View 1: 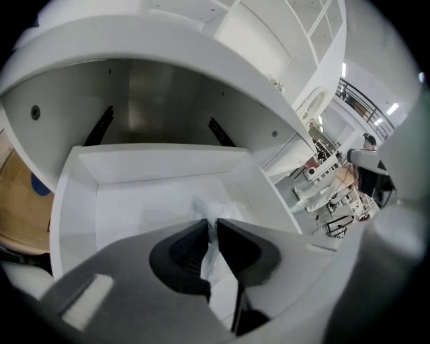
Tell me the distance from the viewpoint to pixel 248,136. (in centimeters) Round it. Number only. 27
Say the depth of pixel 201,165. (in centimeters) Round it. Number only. 21
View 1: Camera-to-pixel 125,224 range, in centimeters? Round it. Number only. 12
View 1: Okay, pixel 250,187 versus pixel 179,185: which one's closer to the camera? pixel 179,185
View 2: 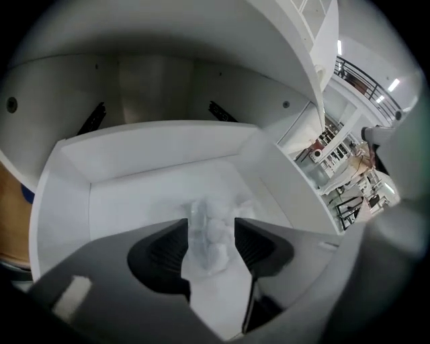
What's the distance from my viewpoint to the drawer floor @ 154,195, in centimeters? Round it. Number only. 13
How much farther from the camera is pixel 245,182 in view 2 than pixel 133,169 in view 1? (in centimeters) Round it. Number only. 5
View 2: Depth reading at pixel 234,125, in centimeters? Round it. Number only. 17
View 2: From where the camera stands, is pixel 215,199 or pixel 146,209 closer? pixel 146,209
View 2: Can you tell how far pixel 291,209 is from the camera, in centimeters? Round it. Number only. 16
